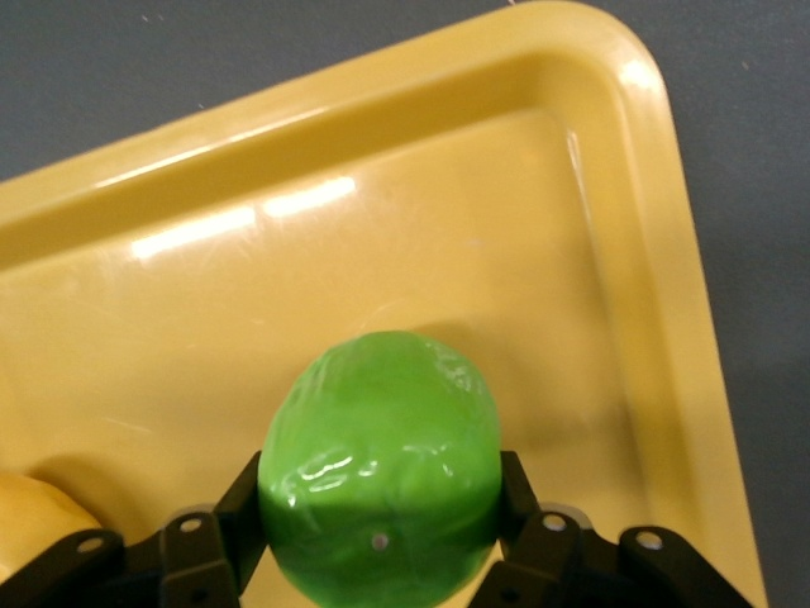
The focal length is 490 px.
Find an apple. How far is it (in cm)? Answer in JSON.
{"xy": [380, 462], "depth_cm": 12.4}
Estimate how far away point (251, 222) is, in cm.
19.4
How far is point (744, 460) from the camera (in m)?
0.182
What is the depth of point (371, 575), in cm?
12.4
